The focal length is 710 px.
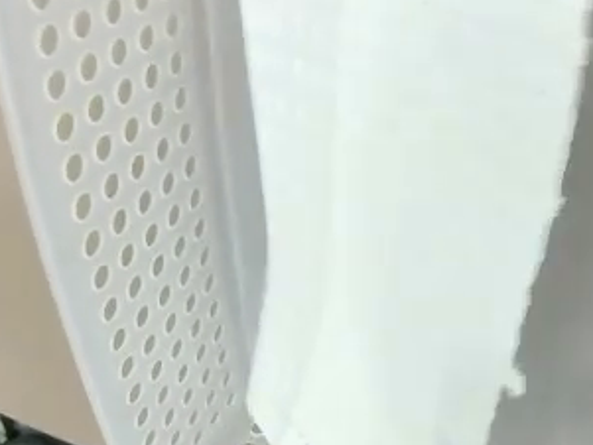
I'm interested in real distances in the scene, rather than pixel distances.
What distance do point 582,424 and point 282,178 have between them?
0.136 m

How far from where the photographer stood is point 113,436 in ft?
0.741

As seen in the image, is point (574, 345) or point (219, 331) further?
point (219, 331)

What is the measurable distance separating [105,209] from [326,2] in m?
0.085

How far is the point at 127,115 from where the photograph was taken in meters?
0.200

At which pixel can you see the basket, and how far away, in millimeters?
[87,121], 187 millimeters

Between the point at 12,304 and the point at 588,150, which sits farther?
the point at 12,304

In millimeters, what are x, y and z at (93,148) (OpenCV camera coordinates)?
(-56, -21, 191)

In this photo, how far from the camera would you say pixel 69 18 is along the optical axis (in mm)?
172

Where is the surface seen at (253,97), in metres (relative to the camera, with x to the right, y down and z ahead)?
(-0.014, -0.040, 0.226)

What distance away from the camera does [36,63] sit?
16.6 cm

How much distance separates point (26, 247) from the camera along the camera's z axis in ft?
1.071

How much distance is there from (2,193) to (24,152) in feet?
0.516

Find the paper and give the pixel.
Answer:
[400,121]

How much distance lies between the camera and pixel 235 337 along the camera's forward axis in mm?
281

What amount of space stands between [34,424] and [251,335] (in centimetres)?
21.9

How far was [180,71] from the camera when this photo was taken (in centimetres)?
21.7

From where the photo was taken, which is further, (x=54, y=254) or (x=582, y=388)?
(x=582, y=388)

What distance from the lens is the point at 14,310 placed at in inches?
14.24
